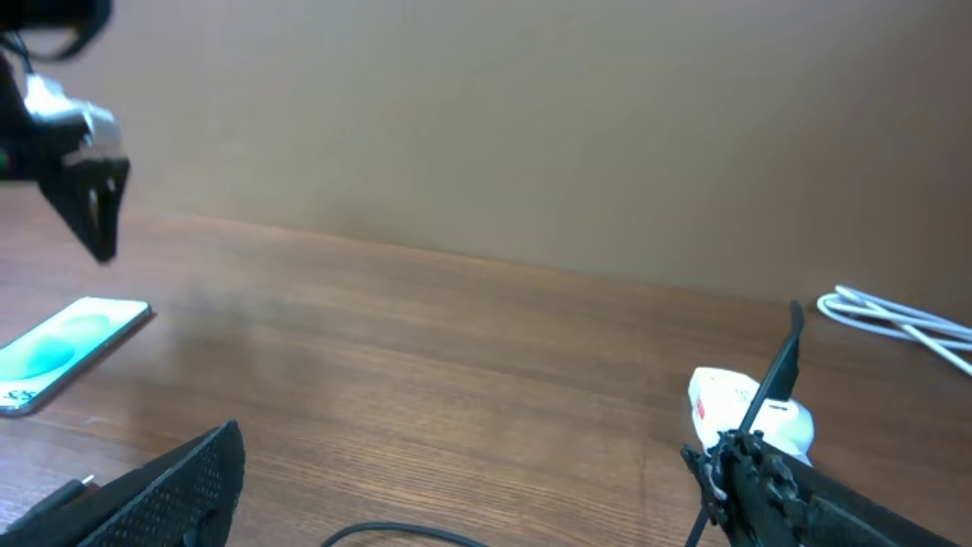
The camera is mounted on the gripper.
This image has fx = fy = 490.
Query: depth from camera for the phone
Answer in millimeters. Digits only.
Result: 383
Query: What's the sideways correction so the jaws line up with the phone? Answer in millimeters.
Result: 344 to the left
